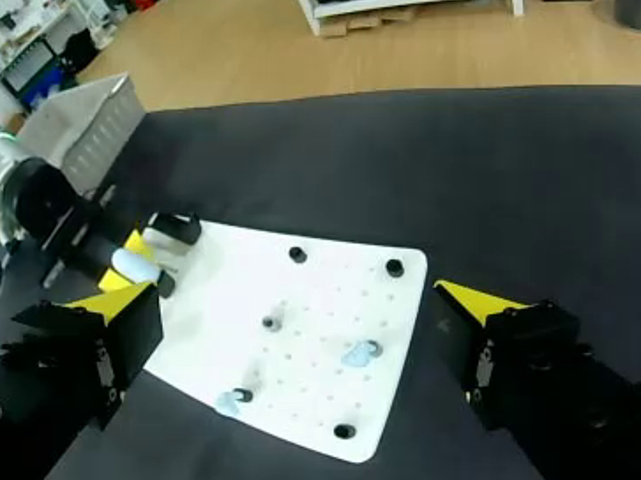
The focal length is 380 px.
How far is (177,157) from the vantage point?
450 mm

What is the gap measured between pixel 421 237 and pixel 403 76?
1381 millimetres

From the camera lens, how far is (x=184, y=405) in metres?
0.281

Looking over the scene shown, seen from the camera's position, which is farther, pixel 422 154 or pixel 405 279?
pixel 422 154

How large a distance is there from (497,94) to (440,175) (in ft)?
0.377

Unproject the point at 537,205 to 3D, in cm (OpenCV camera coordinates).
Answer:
(17.0, -1.9, 25.9)

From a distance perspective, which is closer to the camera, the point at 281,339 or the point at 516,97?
the point at 281,339

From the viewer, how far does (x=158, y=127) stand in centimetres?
51.1

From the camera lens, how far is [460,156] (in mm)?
307

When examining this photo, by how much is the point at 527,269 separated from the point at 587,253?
0.164 feet

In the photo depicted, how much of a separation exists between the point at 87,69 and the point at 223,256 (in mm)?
4108

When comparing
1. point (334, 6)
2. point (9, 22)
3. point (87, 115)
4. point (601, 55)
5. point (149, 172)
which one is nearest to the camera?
point (149, 172)

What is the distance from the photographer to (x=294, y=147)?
0.385 metres

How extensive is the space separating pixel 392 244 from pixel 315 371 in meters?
0.114

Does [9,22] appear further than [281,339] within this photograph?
Yes

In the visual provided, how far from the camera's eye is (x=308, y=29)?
191.4 cm

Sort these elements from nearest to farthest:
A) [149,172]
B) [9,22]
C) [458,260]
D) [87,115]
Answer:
[458,260], [149,172], [87,115], [9,22]

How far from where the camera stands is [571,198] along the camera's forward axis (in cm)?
24.8

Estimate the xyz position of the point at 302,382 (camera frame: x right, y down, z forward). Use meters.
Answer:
(-0.012, 0.104, 0.258)

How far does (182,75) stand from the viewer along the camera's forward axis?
215.8cm

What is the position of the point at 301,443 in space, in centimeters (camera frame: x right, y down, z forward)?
(-1.2, 14.5, 23.5)

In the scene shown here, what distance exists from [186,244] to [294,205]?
0.117 m

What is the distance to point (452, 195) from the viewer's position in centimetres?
29.2
